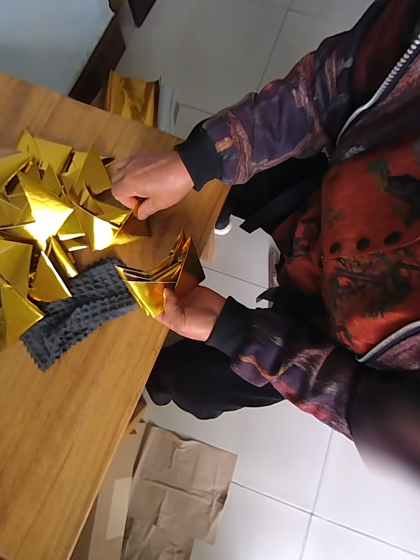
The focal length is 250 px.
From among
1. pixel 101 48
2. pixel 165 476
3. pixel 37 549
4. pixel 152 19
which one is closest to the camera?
pixel 37 549

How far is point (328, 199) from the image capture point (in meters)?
0.283

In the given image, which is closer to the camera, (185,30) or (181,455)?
(181,455)

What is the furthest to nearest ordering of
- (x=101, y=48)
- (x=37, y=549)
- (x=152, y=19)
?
(x=152, y=19) → (x=101, y=48) → (x=37, y=549)

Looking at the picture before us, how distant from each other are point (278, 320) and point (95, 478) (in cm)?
33.6

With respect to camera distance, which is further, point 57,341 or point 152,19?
point 152,19

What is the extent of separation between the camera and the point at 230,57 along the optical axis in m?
1.302

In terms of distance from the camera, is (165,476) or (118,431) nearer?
(118,431)

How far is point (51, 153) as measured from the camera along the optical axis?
436mm

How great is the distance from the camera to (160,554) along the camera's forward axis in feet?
2.311

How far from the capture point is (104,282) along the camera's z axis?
397 mm

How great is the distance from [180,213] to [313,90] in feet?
0.805

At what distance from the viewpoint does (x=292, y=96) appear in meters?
0.293

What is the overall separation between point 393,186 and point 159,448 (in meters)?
0.853

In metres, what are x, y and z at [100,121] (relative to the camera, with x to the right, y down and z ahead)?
(-0.195, -0.283, 0.454)

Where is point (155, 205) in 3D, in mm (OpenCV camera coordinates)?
(-77, -105, 359)

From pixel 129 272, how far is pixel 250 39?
1526mm

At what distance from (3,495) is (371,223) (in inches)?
22.48

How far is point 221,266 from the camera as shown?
2.888ft

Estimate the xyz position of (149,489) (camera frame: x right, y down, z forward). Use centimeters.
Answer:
(-17.4, 60.4, 73.5)

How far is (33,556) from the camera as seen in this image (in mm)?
338

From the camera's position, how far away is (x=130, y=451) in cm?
70.9

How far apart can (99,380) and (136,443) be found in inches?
18.29
